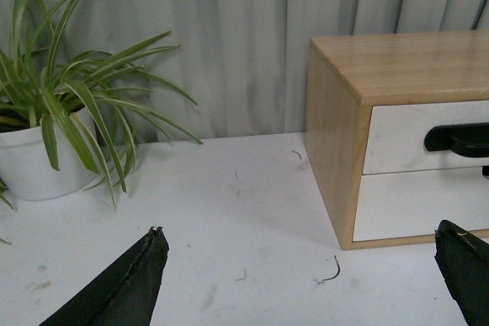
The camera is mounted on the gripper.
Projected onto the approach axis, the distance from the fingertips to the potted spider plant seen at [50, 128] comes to thirty centimetres.
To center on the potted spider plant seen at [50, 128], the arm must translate left.
